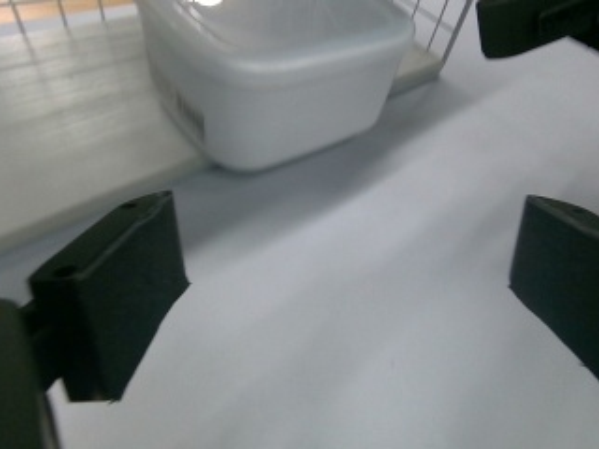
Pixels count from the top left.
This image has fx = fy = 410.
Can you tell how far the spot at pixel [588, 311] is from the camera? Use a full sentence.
The spot at pixel [588, 311] has a depth from the camera of 77 mm.
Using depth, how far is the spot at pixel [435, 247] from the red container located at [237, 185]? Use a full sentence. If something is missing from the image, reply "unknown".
unknown
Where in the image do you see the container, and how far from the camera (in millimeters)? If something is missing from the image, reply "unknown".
[274, 72], 166 mm
